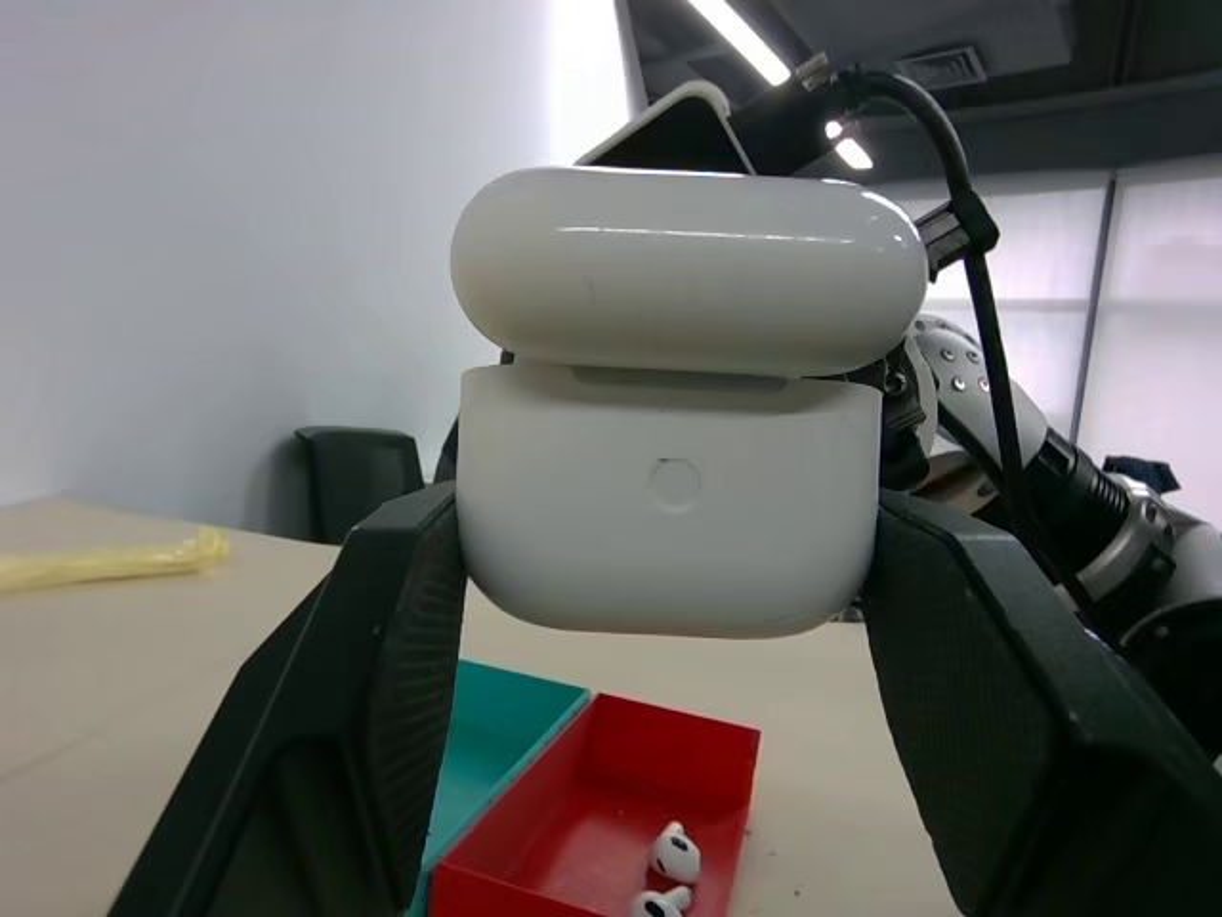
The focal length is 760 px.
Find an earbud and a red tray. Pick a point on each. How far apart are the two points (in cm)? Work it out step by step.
Earbud: at (676, 854), depth ≈ 28.3 cm
Red tray: at (558, 849), depth ≈ 29.3 cm
Gap in the image plane ≈ 4.6 cm
Depth gap = 29.3 - 28.3 = 1.0 cm
Straight-line distance = √(gap in the image plane² + depth gap²) = √(4.6² + 1.0²) = 4.7 cm
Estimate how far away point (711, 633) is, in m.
0.090
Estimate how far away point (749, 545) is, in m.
0.086
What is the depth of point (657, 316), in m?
0.077
